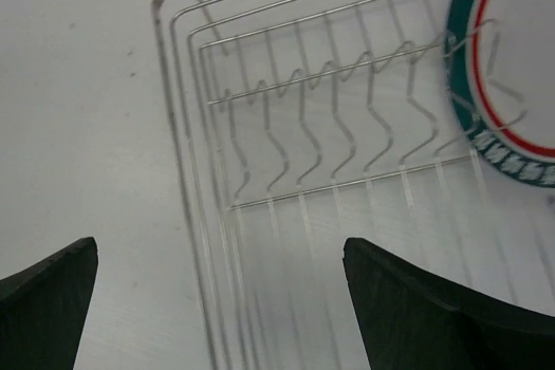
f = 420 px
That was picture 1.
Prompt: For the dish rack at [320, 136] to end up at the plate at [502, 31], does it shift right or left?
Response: Right.

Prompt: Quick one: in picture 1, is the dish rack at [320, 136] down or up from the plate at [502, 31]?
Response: Down.

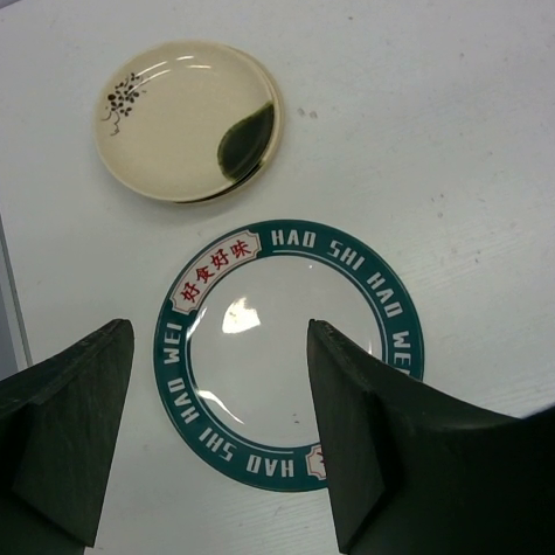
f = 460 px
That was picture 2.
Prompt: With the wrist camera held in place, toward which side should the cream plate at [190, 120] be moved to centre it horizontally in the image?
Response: Right.

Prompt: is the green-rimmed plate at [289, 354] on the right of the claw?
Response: Yes.

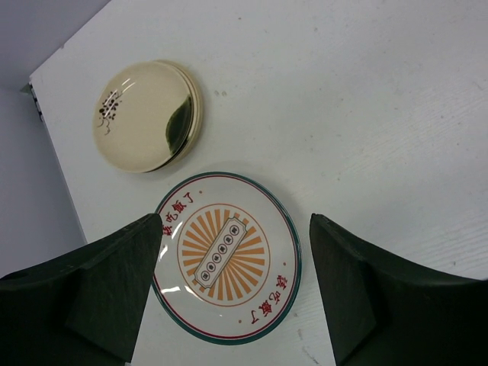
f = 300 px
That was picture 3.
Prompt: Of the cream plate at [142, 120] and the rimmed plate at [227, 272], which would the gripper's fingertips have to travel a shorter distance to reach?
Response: The rimmed plate.

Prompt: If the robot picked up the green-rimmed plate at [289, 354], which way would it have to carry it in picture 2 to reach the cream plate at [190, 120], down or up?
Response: Up.

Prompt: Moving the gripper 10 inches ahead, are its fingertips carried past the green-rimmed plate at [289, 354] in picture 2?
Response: Yes.

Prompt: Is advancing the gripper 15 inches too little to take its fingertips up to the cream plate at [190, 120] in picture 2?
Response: No.

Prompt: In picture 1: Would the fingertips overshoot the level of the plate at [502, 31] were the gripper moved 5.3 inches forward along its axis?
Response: No.

